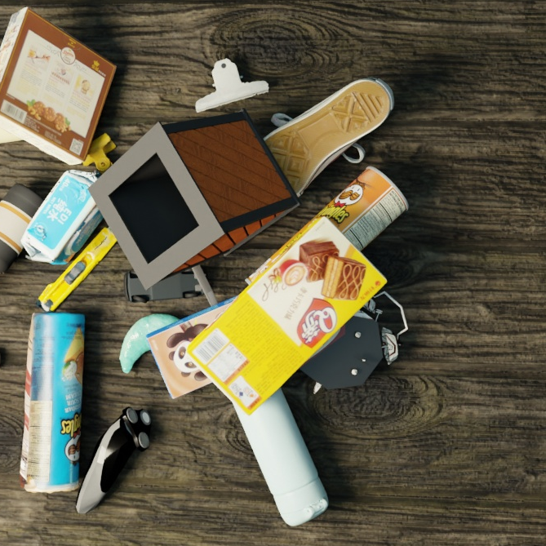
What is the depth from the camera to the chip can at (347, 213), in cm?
96.2
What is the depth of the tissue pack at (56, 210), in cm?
98.0
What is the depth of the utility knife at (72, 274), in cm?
101.8
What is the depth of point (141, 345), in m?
0.981
